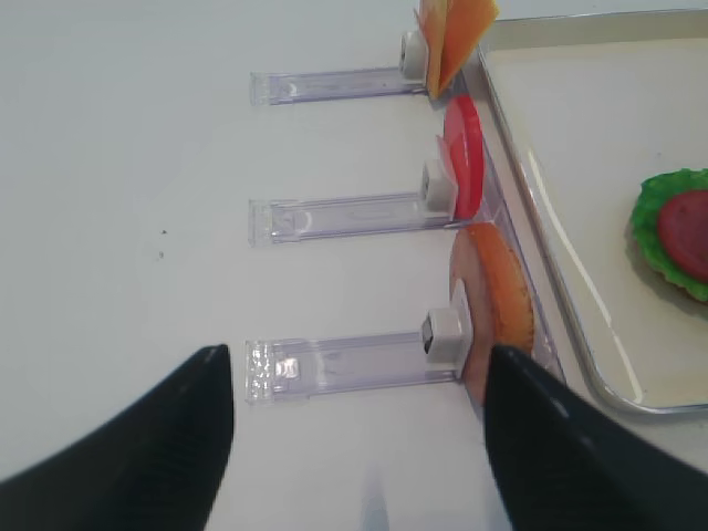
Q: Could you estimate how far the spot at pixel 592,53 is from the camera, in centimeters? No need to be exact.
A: 49 centimeters
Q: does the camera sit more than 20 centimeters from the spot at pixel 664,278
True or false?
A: True
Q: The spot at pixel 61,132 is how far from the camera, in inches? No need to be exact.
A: 19 inches
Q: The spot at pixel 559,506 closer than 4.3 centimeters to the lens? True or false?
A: False
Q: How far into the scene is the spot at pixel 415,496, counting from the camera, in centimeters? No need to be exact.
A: 29 centimeters
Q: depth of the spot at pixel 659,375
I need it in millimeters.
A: 314 millimeters
